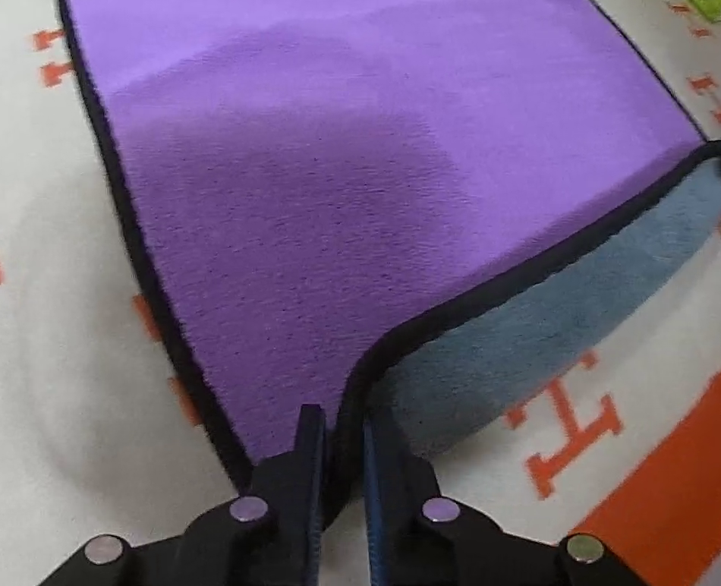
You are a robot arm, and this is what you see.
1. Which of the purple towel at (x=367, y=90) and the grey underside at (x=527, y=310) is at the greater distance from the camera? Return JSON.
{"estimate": "purple towel"}
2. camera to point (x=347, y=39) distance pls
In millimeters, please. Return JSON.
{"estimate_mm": 175}
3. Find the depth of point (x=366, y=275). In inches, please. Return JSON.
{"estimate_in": 5.8}
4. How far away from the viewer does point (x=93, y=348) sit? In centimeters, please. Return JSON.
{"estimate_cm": 12.8}
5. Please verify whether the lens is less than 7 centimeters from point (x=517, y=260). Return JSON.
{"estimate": false}
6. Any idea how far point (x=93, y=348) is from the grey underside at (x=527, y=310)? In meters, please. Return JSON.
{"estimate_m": 0.133}
